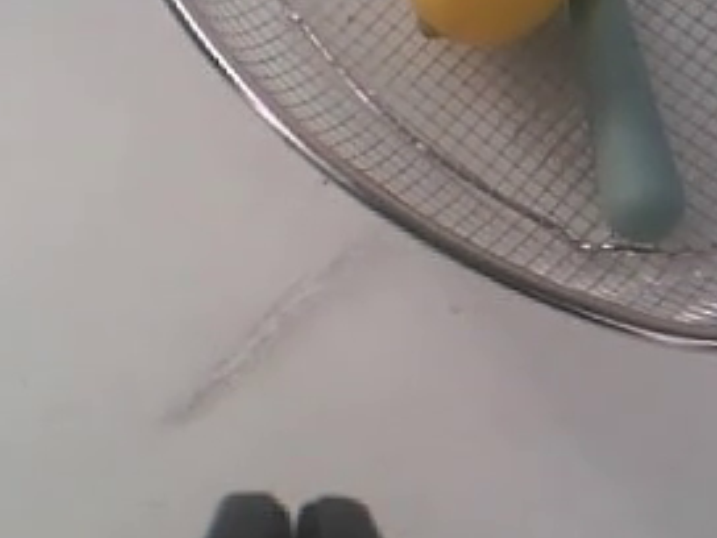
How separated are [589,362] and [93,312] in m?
0.159

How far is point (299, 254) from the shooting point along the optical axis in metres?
0.425

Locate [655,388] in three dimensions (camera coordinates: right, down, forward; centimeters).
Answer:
(9.3, 3.8, 41.5)

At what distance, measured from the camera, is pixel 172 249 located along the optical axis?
424 mm

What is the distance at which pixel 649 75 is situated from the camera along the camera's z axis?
448mm

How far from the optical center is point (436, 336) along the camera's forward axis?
0.418 m

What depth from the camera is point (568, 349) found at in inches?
16.47

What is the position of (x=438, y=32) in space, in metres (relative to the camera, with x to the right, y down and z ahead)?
(0.026, -0.077, 0.424)

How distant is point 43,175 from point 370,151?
11.0 centimetres

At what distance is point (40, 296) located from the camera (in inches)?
16.42

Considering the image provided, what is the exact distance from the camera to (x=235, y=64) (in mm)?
370

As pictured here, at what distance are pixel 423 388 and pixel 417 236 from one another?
0.071m

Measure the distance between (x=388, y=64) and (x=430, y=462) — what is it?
0.451 feet

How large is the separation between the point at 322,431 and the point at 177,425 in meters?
0.045

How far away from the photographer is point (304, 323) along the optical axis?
41.8 cm

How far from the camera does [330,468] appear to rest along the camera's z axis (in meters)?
0.403

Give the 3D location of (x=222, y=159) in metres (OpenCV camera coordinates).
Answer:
(-0.046, -0.037, 0.435)

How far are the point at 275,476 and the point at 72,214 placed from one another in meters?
0.110
